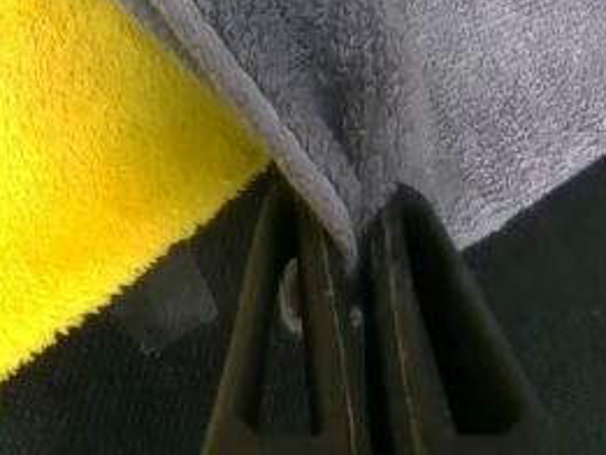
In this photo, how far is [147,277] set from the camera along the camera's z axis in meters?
0.138

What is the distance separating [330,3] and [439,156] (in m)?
0.039

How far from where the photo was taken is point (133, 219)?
0.126 meters

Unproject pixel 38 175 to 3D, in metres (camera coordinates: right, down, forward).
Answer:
(-0.043, -0.008, 0.119)

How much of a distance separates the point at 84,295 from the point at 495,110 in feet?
0.312

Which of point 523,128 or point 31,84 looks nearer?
point 31,84

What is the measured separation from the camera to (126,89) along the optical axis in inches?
4.90

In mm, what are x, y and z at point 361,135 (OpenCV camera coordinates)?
(10, -16, 134)

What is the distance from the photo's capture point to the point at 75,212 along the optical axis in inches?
4.79

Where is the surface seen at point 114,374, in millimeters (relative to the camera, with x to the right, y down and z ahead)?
(-36, 28, 138)

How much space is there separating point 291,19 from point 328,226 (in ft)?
0.138

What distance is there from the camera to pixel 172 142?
0.422ft

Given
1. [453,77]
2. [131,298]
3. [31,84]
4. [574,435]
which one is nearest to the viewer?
[31,84]

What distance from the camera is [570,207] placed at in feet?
0.618

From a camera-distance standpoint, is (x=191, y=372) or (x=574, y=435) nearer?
(x=191, y=372)

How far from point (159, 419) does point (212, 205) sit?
44 millimetres

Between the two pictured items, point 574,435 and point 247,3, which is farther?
point 574,435

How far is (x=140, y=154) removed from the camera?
12.6 cm

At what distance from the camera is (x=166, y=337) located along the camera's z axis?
142 mm

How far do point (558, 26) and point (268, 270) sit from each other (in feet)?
0.334

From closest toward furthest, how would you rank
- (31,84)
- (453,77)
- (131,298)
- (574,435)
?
(31,84) < (131,298) < (453,77) < (574,435)

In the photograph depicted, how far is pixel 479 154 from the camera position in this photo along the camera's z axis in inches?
6.46
